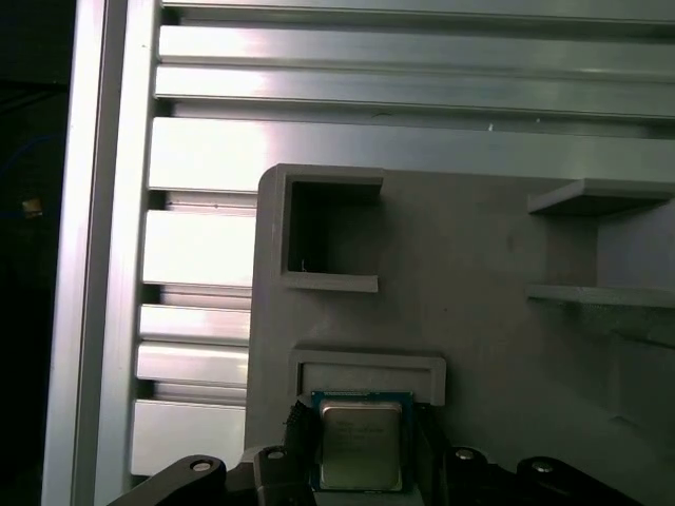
measured depth of pixel column 186, row 188 = 176 mm
dist the grey fixture plate seen at column 506, row 348 to the cpu seen at column 360, row 445 = 68 mm
est. distance pixel column 205, row 216 to pixel column 229, row 22 = 86 mm
distance camera to the grey fixture plate seen at column 506, row 348 = 163 mm
extra depth of pixel column 229, row 22 over the cpu seen at column 360, row 445 = 38 mm
measured distance pixel column 217, row 63 to pixel column 284, row 27 = 33 mm
depth reading for pixel column 132, row 118 = 177 mm
pixel column 217, row 63 camera distance = 179 mm
